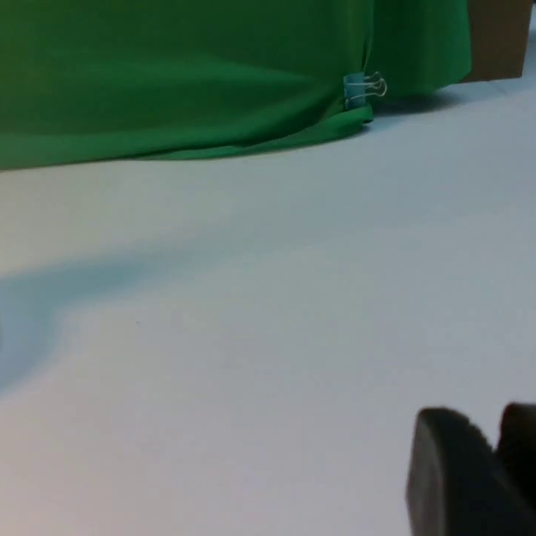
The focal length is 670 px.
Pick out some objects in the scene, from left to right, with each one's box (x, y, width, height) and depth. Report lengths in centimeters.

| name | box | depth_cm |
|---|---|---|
| metal binder clip | [343, 71, 45, 39] | 65.1 |
| brown cardboard box | [464, 0, 69, 82] | 72.8 |

